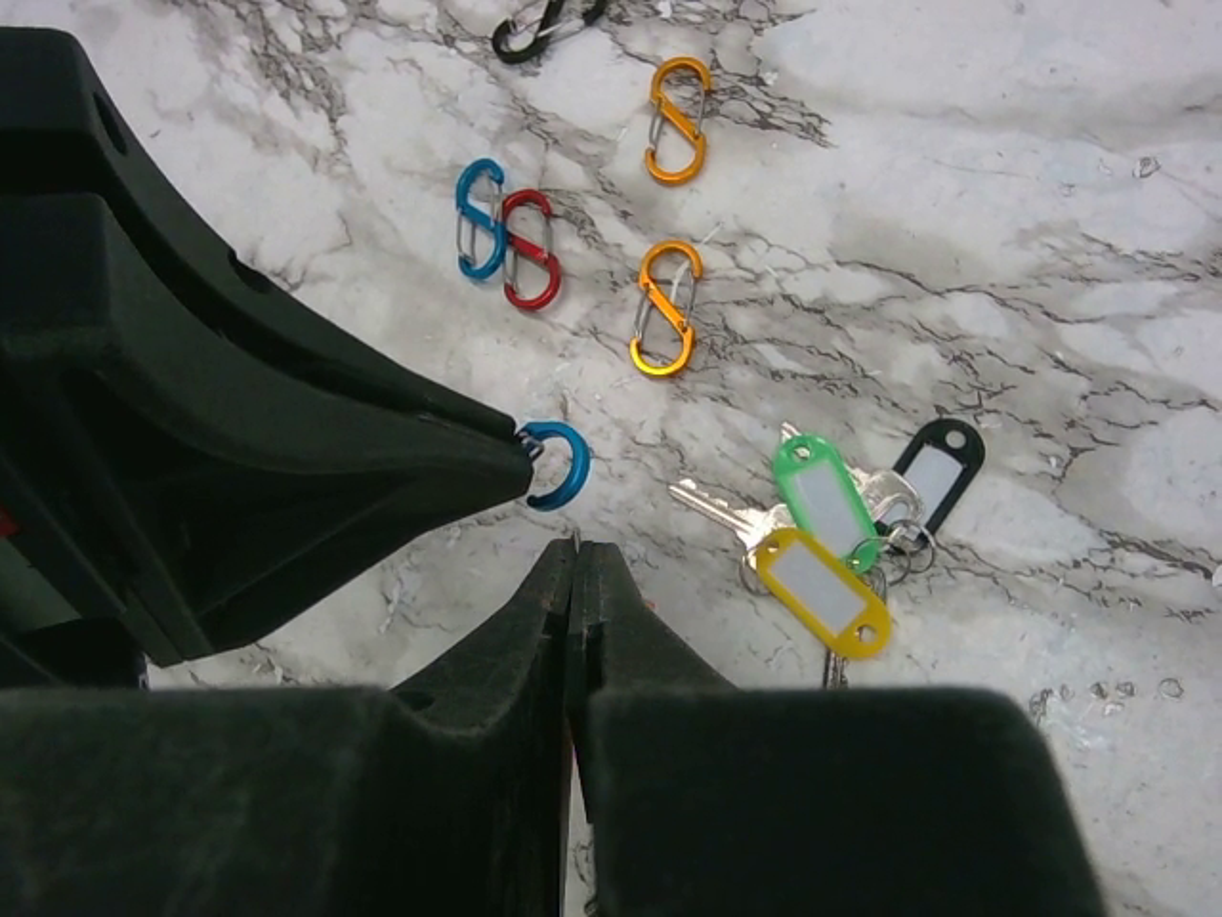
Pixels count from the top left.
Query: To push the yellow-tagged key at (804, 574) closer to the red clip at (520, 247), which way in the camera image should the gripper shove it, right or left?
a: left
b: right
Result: a
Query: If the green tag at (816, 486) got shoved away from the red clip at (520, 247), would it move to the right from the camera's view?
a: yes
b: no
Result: a
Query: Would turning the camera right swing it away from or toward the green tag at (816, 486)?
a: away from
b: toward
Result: b
